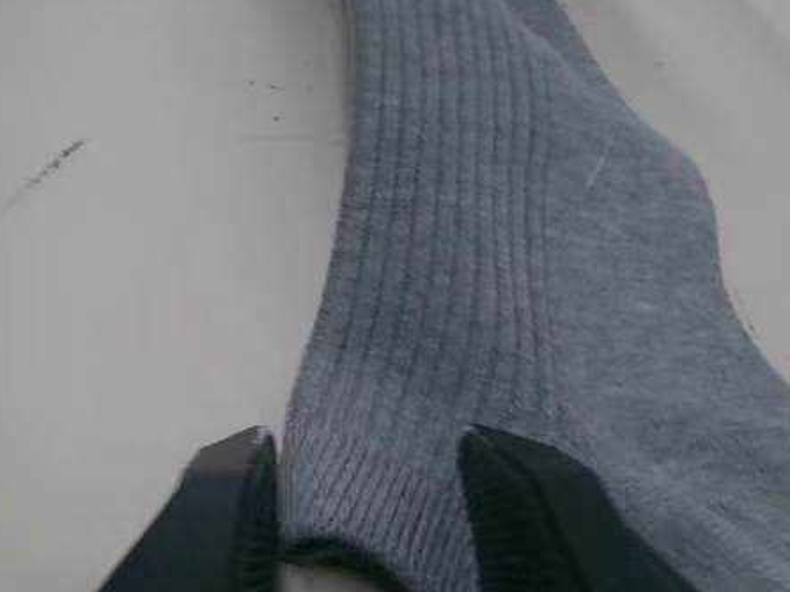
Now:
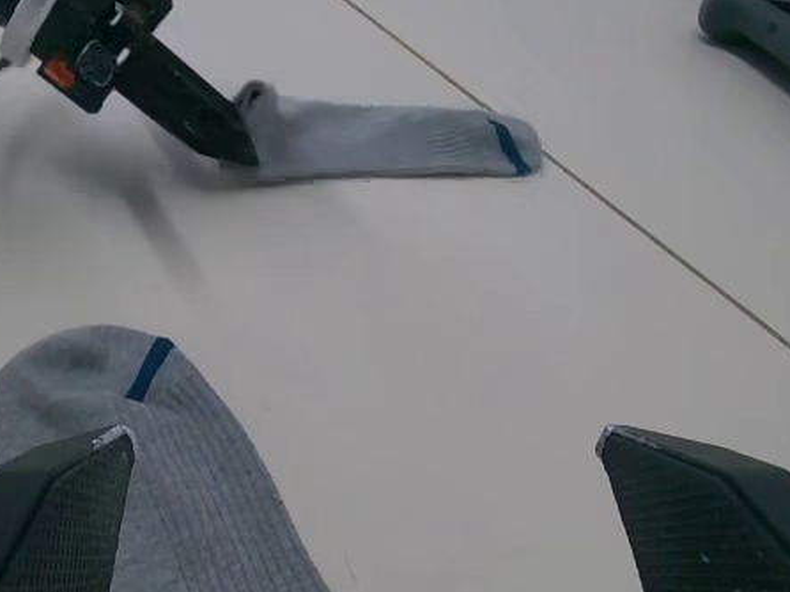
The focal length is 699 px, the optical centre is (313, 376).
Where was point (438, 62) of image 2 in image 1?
out of view
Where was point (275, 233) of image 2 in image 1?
out of view
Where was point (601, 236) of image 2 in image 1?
out of view
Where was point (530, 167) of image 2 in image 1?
out of view
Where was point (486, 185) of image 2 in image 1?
out of view
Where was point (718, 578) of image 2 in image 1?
on the gripper
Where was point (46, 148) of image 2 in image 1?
out of view
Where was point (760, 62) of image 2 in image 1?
out of view
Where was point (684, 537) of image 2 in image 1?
on the gripper
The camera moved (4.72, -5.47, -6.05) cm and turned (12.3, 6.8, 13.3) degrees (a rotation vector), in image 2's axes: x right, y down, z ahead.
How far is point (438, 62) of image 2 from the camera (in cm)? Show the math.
In image 1: out of view, so can't triangulate
Depth by eye: about 49.0 cm
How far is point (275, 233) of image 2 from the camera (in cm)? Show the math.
In image 1: out of view, so can't triangulate
Depth by eye: about 33.1 cm
